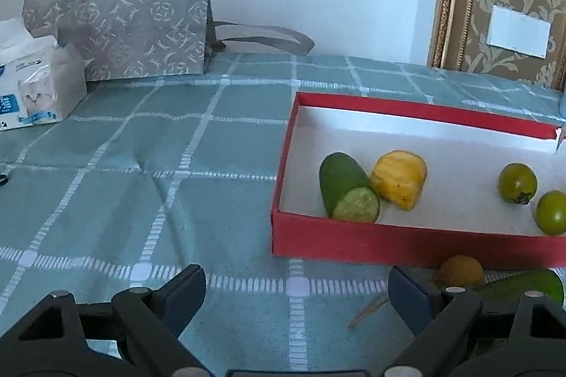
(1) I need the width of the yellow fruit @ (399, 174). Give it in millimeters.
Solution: About 39 mm, judging by the image.
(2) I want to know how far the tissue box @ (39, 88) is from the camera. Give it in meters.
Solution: Somewhere near 0.313 m.
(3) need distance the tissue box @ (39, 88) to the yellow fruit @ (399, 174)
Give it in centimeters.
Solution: It's about 37.5 cm.
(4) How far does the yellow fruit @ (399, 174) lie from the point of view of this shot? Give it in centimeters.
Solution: I'd say 25.1 cm.
